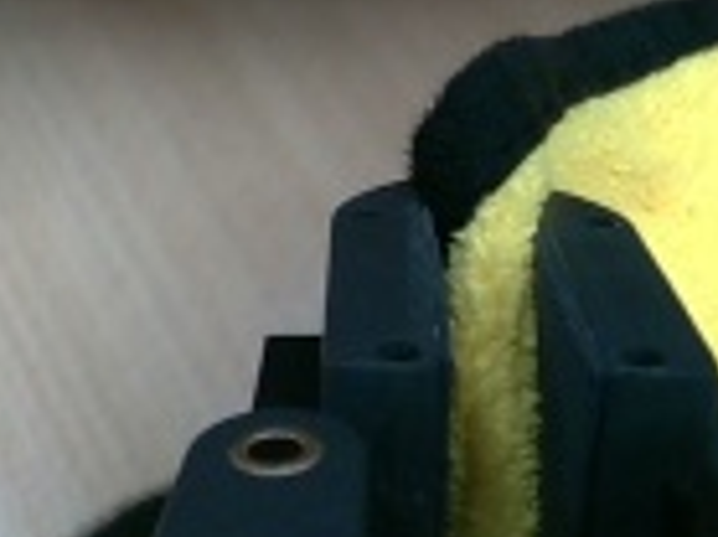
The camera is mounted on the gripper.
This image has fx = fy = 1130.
what is distance of the spot at pixel <405, 493> to the camera
a) 78 mm b) 150 mm
a
what is distance of the spot at pixel <410, 472> to the camera
a) 78 mm b) 41 mm c) 145 mm
a
what is distance of the spot at pixel <260, 2> to the camera
a) 91 mm b) 48 mm c) 172 mm d) 25 mm
c
what is distance of the spot at pixel <596, 384> to the camera
a) 113 mm b) 75 mm
b
what is distance of the spot at pixel <214, 472> to the camera
a) 68 mm b) 36 mm
a
what is distance of the spot at pixel <503, 312> to the camera
a) 46 mm b) 98 mm
b
